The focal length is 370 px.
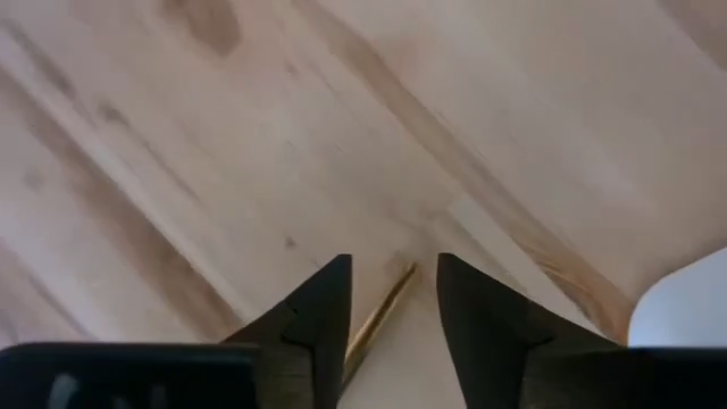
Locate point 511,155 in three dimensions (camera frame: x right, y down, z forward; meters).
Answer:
(0.048, -0.017, 0.120)

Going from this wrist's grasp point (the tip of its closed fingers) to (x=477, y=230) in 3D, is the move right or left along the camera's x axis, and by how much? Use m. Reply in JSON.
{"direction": "right", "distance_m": 0.027}

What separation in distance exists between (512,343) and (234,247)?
9.4 centimetres

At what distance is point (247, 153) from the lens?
0.407 feet

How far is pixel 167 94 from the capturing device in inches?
4.91

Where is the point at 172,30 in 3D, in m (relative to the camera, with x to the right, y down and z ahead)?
(-0.066, -0.061, 0.124)

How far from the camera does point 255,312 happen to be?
0.409ft

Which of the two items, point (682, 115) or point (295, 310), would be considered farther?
point (682, 115)

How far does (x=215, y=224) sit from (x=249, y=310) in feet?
0.103

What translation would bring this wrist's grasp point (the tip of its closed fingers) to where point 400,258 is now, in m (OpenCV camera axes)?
(0.001, -0.002, 0.013)

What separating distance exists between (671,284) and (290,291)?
123 mm

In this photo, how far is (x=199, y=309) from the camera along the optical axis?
0.411 feet

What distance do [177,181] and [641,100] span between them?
0.512ft

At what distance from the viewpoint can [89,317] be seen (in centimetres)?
12.7

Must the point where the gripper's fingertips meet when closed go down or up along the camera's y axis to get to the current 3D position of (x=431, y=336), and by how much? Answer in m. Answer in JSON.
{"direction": "down", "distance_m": 0.024}

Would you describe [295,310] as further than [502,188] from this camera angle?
No

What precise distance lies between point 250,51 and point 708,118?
0.151m

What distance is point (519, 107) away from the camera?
120 millimetres

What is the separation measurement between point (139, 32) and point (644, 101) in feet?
0.559

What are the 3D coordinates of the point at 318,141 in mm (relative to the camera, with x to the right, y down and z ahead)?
(-16, -22, 123)

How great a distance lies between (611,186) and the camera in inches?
4.69

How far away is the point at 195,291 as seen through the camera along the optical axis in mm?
125

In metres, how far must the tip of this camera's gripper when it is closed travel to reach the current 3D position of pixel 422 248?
0.016

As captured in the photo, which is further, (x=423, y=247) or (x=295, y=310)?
(x=423, y=247)

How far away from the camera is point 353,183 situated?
123 mm
